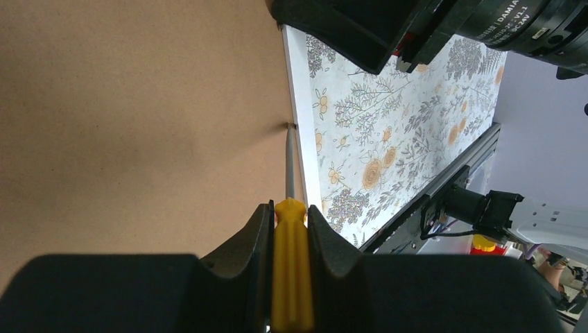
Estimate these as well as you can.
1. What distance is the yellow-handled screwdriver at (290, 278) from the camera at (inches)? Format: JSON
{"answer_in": 3.6}
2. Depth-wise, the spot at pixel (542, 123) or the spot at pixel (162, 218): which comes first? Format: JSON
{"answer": "spot at pixel (162, 218)"}
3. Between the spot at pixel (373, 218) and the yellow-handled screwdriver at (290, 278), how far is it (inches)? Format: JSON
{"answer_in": 14.1}
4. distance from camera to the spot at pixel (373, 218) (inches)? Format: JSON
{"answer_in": 16.9}
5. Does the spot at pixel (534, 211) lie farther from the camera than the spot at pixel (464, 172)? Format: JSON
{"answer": false}
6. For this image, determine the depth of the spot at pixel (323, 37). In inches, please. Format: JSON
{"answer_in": 7.5}
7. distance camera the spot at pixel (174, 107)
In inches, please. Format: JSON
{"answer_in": 6.6}
